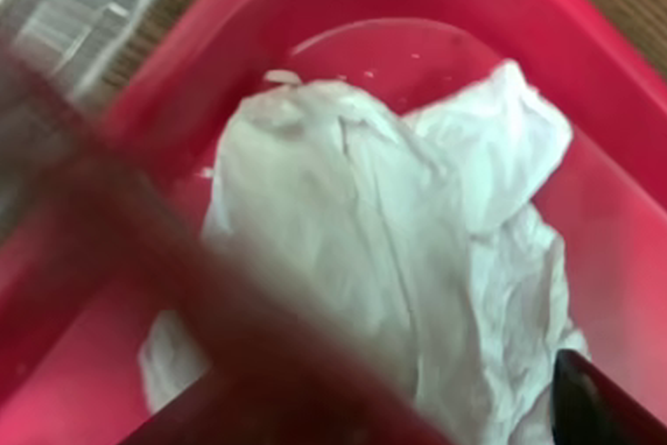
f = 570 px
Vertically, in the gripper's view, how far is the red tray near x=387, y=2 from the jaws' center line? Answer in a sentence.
In the tool frame, the up-or-down offset from the tool line to the red tray is 55 millimeters up.

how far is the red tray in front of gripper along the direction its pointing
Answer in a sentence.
Only counting the approach direction, the red tray is forward of the fingertip plane by 39 millimeters.

